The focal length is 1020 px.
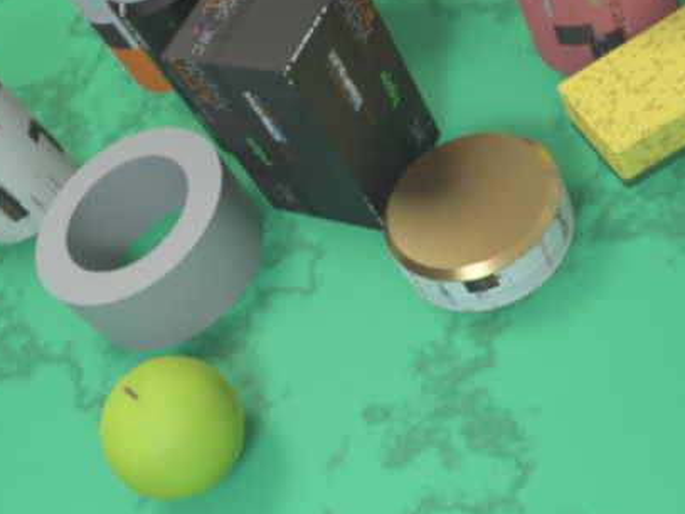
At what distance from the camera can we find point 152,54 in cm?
54.1

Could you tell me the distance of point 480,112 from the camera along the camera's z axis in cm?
54.6

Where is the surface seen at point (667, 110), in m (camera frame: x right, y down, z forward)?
(0.144, -0.065, 0.458)

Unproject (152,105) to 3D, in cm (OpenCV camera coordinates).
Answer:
(-12.4, -9.8, 66.9)

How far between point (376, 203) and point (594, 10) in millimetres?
137

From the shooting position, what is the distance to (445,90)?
56.6 centimetres

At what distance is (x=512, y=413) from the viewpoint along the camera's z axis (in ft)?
1.437

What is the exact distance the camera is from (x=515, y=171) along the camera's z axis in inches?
18.37

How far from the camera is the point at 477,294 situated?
1.500 ft

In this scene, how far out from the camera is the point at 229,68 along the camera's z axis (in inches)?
17.92

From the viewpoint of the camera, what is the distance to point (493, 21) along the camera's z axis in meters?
0.581

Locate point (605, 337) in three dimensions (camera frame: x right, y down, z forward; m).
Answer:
(0.113, 0.035, 0.440)

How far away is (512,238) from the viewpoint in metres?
0.446
